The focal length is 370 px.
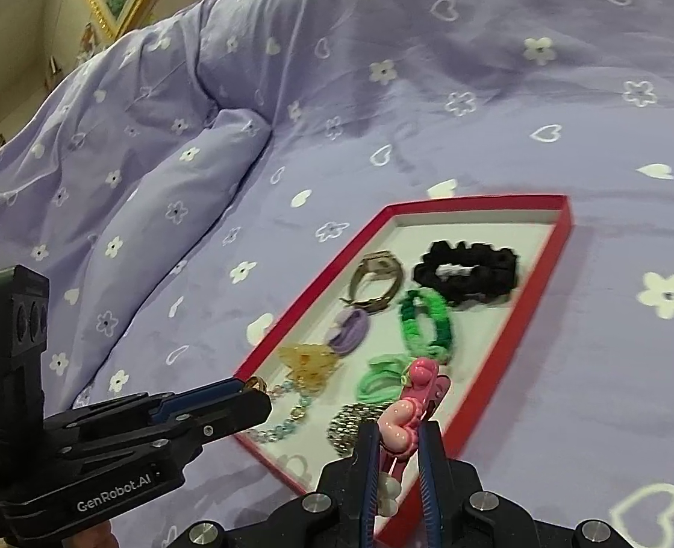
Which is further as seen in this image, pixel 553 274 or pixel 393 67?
pixel 393 67

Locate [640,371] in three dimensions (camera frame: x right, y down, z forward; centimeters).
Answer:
(16.8, 4.8, 15.0)

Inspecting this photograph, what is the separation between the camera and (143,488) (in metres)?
0.107

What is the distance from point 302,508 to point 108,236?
753 mm

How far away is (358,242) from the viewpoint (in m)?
0.397

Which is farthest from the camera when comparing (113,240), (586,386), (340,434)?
(113,240)

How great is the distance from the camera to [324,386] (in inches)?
11.00

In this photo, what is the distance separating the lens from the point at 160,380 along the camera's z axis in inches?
16.40

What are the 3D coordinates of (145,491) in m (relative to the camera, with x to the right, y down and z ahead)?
(-0.075, 0.075, 0.107)

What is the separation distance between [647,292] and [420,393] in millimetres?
186

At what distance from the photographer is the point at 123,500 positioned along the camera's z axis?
101mm

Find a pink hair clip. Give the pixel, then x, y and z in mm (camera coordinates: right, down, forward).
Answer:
(408,410), at (24, 46, 119)

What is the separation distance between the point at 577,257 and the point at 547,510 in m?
0.189

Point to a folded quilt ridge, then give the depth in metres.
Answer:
(194, 161), 0.712 metres

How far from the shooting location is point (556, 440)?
0.151 metres

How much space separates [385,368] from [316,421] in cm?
6.7

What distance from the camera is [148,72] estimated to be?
790mm

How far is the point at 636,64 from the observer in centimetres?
29.2

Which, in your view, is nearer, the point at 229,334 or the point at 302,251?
the point at 229,334
